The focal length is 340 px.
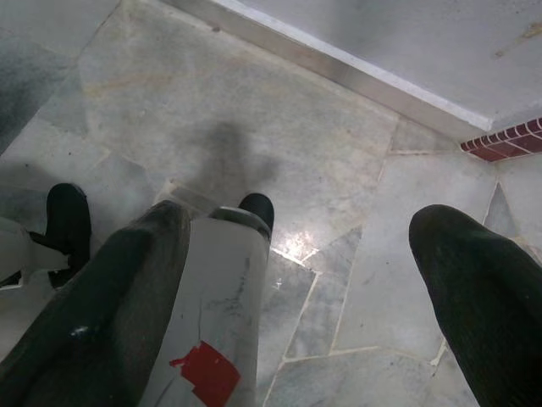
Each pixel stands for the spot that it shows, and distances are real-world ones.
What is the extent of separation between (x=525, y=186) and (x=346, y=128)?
0.33 m

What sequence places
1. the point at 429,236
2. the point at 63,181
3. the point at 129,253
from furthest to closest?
the point at 63,181
the point at 429,236
the point at 129,253

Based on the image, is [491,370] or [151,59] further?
[151,59]

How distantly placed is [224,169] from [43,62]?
38.1 cm

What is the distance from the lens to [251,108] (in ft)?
2.03

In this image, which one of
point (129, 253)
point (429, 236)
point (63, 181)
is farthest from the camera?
point (63, 181)

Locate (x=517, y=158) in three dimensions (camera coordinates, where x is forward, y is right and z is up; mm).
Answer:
(571, 418, 71)

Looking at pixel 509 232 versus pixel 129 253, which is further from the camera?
pixel 509 232

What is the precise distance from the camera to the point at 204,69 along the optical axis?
618mm

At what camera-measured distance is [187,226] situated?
10.0 centimetres

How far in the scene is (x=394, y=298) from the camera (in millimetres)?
623

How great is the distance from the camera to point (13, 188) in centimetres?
61.2

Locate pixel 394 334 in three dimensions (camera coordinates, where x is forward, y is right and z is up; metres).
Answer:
(0.623, 0.228, -0.244)

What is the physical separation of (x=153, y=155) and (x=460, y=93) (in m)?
0.51

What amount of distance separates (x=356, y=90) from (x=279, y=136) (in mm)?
159

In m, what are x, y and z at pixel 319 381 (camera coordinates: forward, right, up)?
(0.619, 0.091, -0.328)

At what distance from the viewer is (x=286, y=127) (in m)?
0.62

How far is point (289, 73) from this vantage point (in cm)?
61.8

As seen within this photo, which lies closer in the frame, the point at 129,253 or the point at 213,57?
the point at 129,253

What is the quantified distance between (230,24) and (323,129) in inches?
9.48

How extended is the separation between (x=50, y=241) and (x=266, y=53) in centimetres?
48.7

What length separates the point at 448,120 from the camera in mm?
564

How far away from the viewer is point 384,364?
0.62 meters
